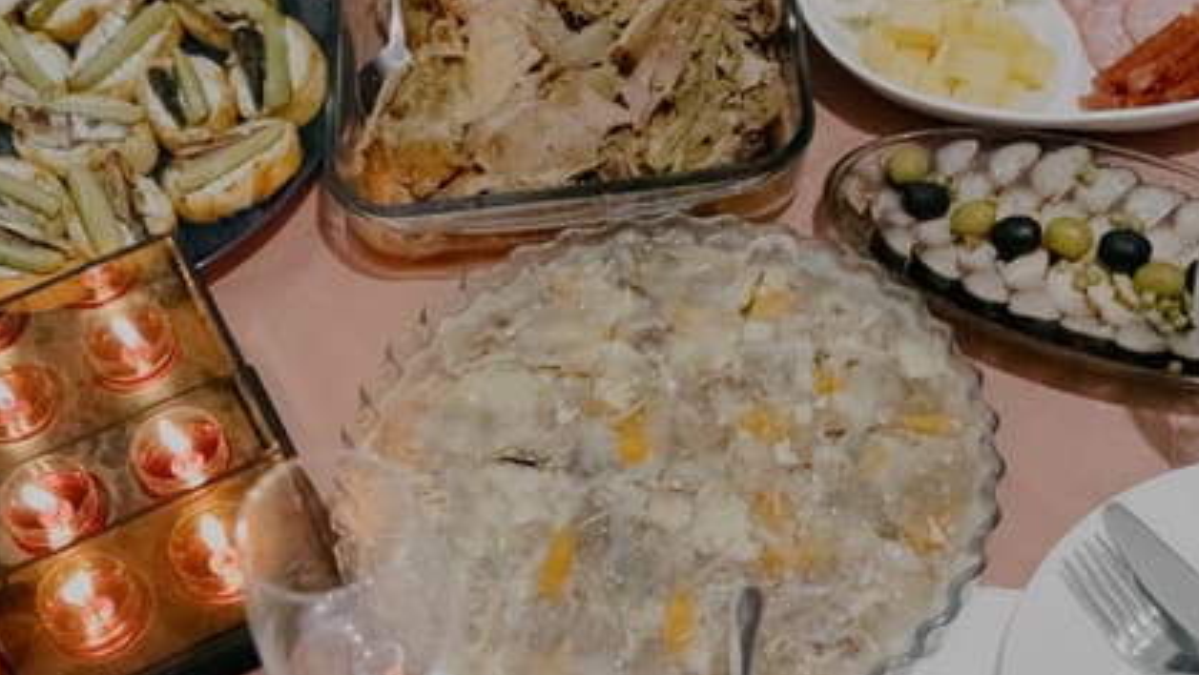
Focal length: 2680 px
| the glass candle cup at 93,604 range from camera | 111.5 centimetres |
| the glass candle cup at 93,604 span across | 4.6 centimetres |
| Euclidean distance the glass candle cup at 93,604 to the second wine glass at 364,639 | 12.7 centimetres |
